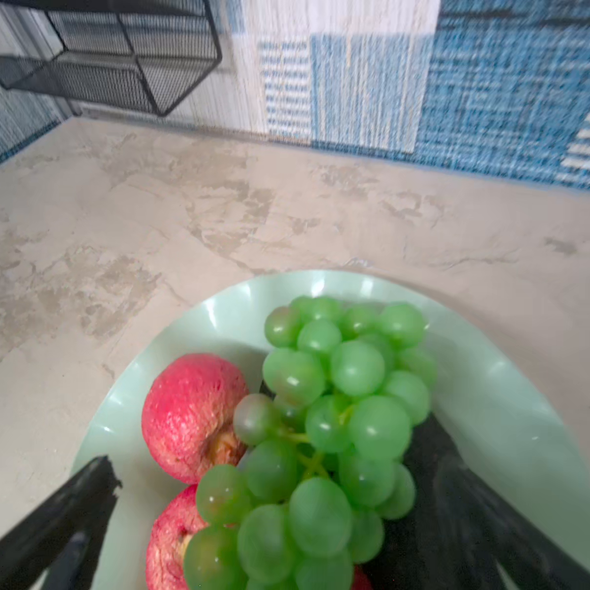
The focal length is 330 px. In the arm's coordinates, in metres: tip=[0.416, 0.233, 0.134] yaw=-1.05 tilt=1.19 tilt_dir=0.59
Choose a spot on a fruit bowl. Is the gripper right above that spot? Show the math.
Fruit bowl: pixel (517, 447)
Where the gripper would land: (282, 499)
Error right in the image ≈ 0.100 m
Error up in the image ≈ 0.023 m
Image right, in the arm's axes = (cos(yaw), sin(yaw)) = (cos(-1.05), sin(-1.05)) = (0.498, -0.867)
Image up, in the arm's axes = (-sin(yaw), cos(yaw)) = (0.867, 0.498)
Move = error right · image right + error up · image up = 0.100 · (0.498, -0.867) + 0.023 · (0.867, 0.498) = (0.070, -0.075) m
New position = tip + move = (0.416, 0.233) + (0.070, -0.075) = (0.486, 0.158) m
Distance to move = √(0.070² + (-0.075)²) = 0.103 m
Lined up (within 0.02 m)? 0.103 ≥ 0.02, so no
